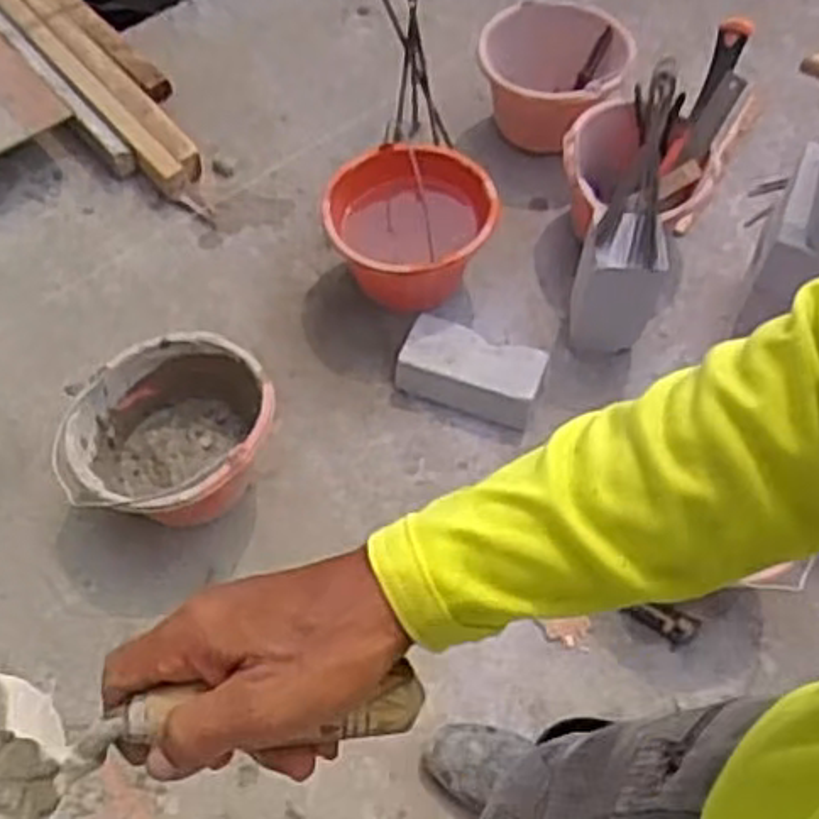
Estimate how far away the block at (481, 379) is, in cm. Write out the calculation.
Edge pixels: (399, 350), (537, 394)
True size ~ 20.7 cm
Size in the image = sqrt((537 - 399)**2 + (394 - 350)**2) = 145 px
Focal length ~ 1050 px
Depth = focal length * true size / size in the image = 1050 * 20.7 / 145 = 149.9 cm
